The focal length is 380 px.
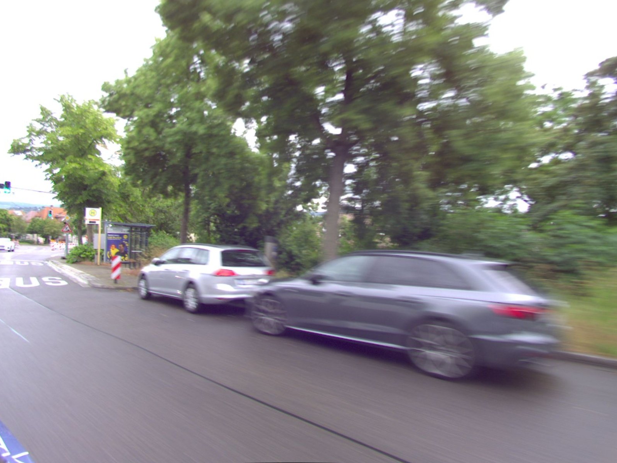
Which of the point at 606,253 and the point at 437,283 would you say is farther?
the point at 606,253

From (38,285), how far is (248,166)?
8.21 meters

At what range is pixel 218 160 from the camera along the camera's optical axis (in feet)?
41.3

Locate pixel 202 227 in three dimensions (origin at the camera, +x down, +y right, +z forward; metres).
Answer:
(-0.21, -5.58, 20.04)

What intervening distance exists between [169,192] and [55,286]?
19.0 ft

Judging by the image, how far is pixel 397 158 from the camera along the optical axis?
11.8 meters

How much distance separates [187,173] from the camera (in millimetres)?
14887

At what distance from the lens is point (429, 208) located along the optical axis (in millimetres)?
15605

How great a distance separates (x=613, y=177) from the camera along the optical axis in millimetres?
10267

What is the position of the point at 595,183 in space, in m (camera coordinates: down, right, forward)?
(-1.22, 7.40, 10.25)

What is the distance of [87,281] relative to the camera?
493 inches

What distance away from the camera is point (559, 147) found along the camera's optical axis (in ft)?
43.2

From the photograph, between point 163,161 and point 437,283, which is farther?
point 163,161

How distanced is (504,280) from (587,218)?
23.7 feet

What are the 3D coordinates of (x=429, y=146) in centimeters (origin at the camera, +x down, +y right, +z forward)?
(-222, 325, 1048)

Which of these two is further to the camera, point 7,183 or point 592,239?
point 7,183

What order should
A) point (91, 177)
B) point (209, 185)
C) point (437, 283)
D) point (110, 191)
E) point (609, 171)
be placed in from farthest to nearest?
point (110, 191) → point (91, 177) → point (209, 185) → point (609, 171) → point (437, 283)

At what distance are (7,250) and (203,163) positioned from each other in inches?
1764

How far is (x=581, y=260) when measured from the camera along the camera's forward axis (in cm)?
902

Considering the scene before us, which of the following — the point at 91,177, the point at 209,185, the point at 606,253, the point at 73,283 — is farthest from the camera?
the point at 91,177

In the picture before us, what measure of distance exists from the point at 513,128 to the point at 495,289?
4.76m

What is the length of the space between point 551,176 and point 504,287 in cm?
1001

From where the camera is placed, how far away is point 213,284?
24.8 ft
